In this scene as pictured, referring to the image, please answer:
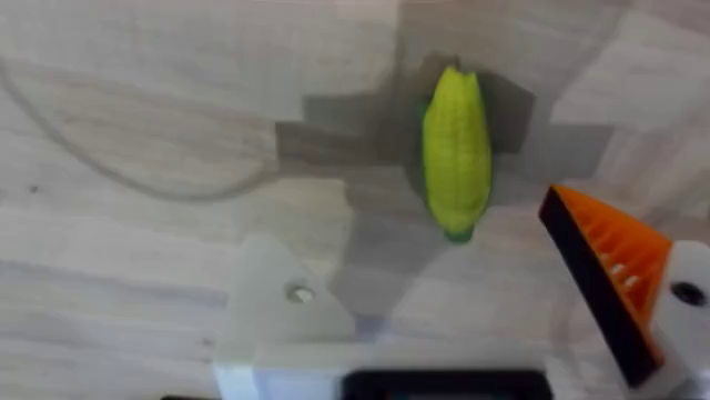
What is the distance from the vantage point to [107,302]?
275mm

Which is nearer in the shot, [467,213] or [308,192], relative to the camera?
[467,213]

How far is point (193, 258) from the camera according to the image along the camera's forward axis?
0.257 meters

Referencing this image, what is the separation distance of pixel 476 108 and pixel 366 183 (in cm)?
7.4

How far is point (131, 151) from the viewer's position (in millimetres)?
221

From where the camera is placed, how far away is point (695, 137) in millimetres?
221

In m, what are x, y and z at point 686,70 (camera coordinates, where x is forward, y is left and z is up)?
(0.204, -0.169, 0.067)

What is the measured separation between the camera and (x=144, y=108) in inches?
8.24

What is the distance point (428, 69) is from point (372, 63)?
0.028 m

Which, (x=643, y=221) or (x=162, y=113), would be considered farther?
(x=643, y=221)

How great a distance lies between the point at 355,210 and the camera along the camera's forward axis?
0.242 metres

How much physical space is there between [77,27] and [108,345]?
219 mm

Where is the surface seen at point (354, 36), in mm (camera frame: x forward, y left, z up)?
(194, -1, 81)

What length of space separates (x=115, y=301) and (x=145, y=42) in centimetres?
17.6

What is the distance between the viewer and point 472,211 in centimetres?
21.3

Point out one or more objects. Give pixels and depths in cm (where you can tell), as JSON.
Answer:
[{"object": "bare white holder", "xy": [282, 309]}, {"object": "vegetable", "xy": [455, 150], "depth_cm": 19.5}]

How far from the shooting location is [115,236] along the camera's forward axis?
248 mm

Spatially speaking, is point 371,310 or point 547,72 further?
point 371,310
